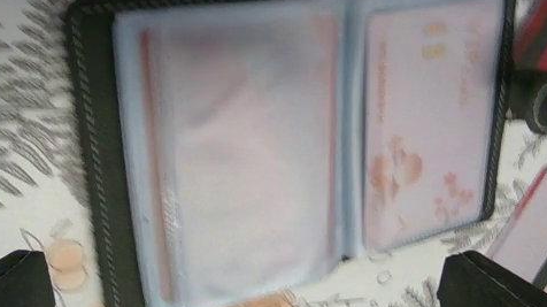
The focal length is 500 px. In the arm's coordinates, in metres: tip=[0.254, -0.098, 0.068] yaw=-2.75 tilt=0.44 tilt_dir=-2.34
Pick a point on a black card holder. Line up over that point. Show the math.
Black card holder: pixel (92, 12)
Where the gripper would land: (176, 176)
Gap right in the picture ≈ -0.019 m
Gap up in the picture ≈ 0.047 m
Picture right, in the arm's axes = (cos(yaw), sin(yaw)) = (cos(-2.75), sin(-2.75)) = (-0.924, -0.382)
Picture up, in the arm's axes = (-sin(yaw), cos(yaw)) = (0.382, -0.924)
Move = gap right × picture right + gap up × picture up = -0.019 × (-0.924, -0.382) + 0.047 × (0.382, -0.924) = (0.036, -0.036) m
Target = tip + move = (0.254, -0.098) + (0.036, -0.036) = (0.290, -0.134) m
Distance to move = √(0.036² + (-0.036)²) = 0.051 m
Already lined up (within 0.02 m)? 0.051 ≥ 0.02, so no
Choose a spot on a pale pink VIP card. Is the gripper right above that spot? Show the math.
Pale pink VIP card: pixel (434, 44)
Where the gripper would land: (176, 176)
Gap right in the picture ≈ 0.092 m
Gap up in the picture ≈ 0.030 m
Picture right, in the arm's axes = (cos(yaw), sin(yaw)) = (cos(-2.75), sin(-2.75)) = (-0.924, -0.382)
Picture up, in the arm's axes = (-sin(yaw), cos(yaw)) = (0.382, -0.924)
Move = gap right × picture right + gap up × picture up = 0.092 × (-0.924, -0.382) + 0.030 × (0.382, -0.924) = (-0.074, -0.063) m
Target = tip + move = (0.254, -0.098) + (-0.074, -0.063) = (0.180, -0.161) m
Distance to move = √((-0.074)² + (-0.063)²) = 0.097 m
Lined up (within 0.02 m)? 0.097 ≥ 0.02, so no
